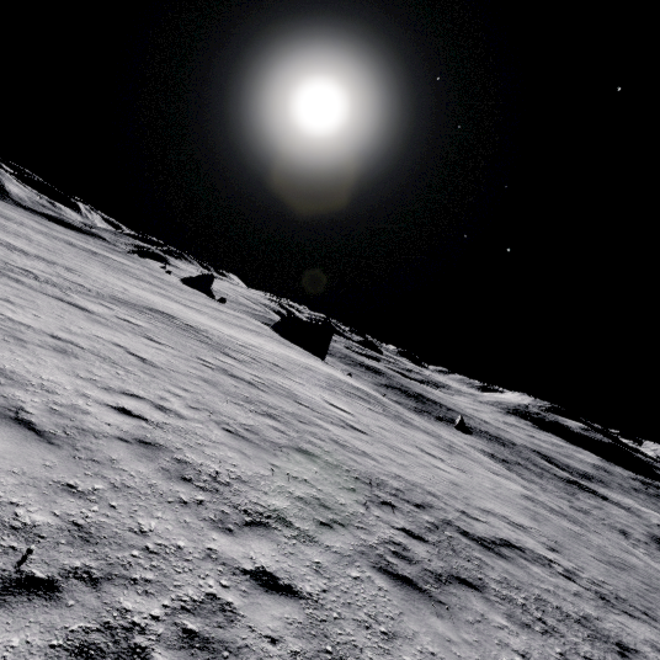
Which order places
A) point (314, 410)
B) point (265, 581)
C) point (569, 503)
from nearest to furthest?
point (265, 581) → point (314, 410) → point (569, 503)

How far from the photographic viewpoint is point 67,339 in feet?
31.7

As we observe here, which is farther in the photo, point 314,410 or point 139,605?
point 314,410

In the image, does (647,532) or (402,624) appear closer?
(402,624)

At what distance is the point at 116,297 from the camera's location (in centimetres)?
2349

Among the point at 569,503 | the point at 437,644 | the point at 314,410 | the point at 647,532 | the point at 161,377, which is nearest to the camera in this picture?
the point at 437,644

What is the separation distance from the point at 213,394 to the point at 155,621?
7.68 metres

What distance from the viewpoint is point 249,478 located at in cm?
663

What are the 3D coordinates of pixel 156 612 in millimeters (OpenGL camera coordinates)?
(-1490, -2432, -3330)

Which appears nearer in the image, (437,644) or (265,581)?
(265,581)

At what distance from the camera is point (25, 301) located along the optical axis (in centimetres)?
1178

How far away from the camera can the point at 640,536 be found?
72.1m

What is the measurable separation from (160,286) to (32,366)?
2274 inches

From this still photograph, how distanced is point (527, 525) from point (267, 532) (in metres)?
11.6

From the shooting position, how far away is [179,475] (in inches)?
221

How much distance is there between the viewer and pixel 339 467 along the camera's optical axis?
9.47 meters

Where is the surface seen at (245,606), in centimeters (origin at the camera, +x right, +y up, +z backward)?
(-84, -274, -387)

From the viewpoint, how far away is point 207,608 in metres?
3.62

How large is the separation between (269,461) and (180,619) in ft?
14.4

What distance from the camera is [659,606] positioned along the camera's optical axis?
38.9 ft

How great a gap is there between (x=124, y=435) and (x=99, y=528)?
229 centimetres

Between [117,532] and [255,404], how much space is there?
25.0ft

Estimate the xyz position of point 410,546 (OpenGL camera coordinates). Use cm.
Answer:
(142, -387, -711)
